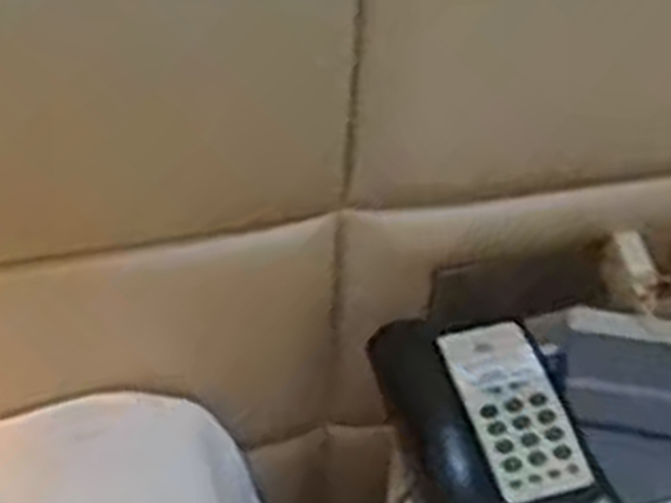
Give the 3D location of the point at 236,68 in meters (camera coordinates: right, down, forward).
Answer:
(-0.078, -0.144, 1.004)

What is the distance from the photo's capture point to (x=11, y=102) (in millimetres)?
981

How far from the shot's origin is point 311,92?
102.6cm

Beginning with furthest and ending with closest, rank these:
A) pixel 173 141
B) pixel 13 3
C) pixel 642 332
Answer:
pixel 642 332 → pixel 173 141 → pixel 13 3

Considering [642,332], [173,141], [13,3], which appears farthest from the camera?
[642,332]

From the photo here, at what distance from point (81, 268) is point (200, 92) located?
0.629ft

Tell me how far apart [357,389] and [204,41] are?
1.463ft

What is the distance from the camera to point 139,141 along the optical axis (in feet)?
3.356

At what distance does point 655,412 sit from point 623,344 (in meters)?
0.070

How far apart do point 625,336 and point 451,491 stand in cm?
23.1

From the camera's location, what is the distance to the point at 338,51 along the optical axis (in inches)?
39.86

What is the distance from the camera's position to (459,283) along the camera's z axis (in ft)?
3.984

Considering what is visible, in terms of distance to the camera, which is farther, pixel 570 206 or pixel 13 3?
pixel 570 206

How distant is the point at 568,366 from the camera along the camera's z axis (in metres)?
1.103

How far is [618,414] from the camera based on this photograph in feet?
3.552

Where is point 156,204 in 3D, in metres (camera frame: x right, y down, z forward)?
(-0.149, -0.039, 1.058)

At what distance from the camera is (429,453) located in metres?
1.046

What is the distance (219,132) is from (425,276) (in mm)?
278

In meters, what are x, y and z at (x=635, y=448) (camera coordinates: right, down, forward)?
(0.257, 0.169, 1.070)

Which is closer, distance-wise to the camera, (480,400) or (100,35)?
(100,35)

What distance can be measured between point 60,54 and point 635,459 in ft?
1.887

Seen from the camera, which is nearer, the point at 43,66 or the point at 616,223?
the point at 43,66

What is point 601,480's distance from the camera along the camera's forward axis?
3.448 ft
